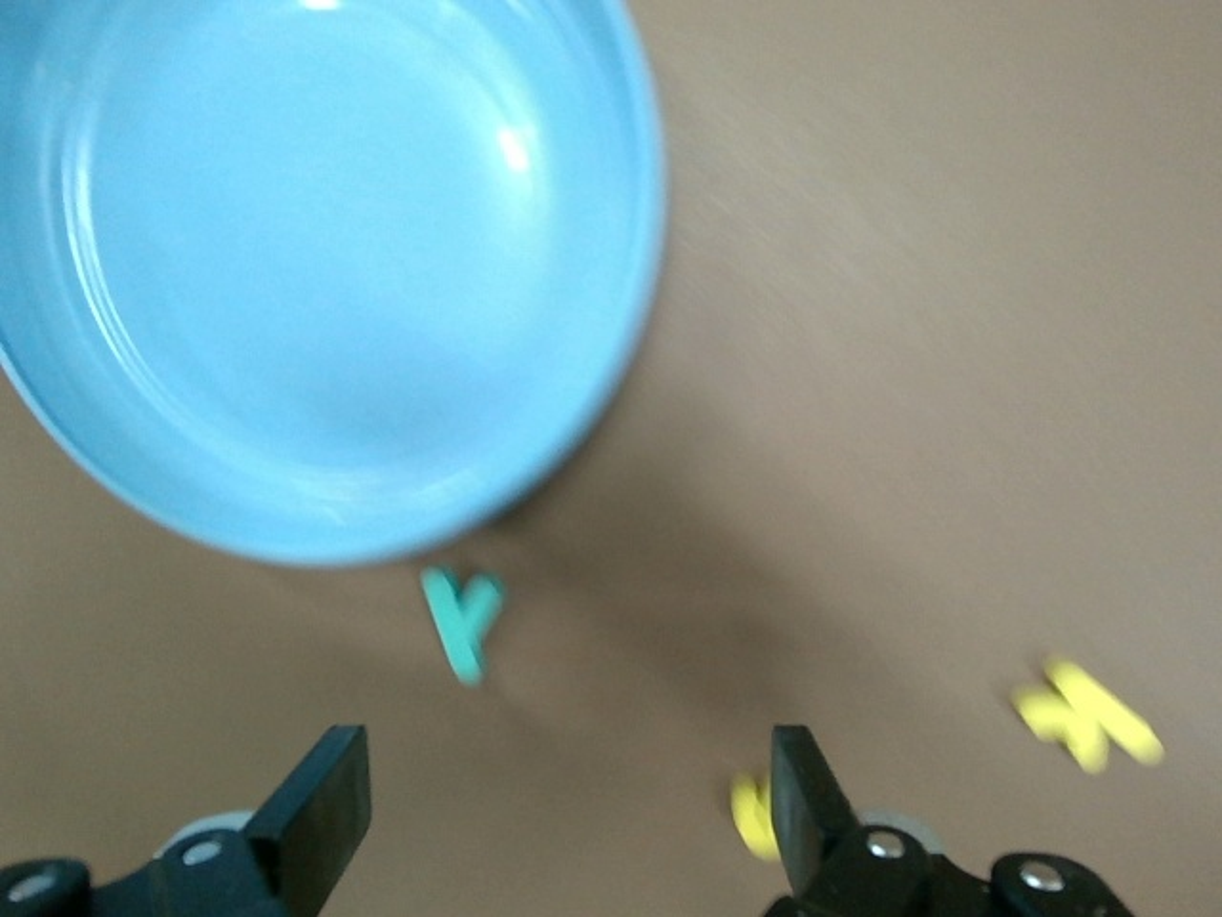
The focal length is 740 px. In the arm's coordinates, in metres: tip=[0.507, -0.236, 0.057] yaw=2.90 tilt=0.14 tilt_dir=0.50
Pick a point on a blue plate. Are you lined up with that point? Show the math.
Blue plate: pixel (327, 249)
Spot straight below the gripper: (606, 626)
Offset right in the picture ≈ -0.079 m
Offset up in the picture ≈ 0.115 m
Picture right, in the arm's axes = (cos(yaw), sin(yaw)) = (cos(2.90), sin(2.90)) = (-0.971, 0.239)
Picture up, in the arm's axes = (-sin(yaw), cos(yaw)) = (-0.239, -0.971)
Move = offset right × picture right + offset up × picture up = -0.079 × (-0.971, 0.239) + 0.115 × (-0.239, -0.971) = (0.049, -0.131) m
New position = tip + move = (0.507, -0.236) + (0.049, -0.131) = (0.556, -0.367) m
Distance to move = √(0.049² + (-0.131)²) = 0.140 m
Lined up (within 0.02 m)? 0.140 ≥ 0.02, so no
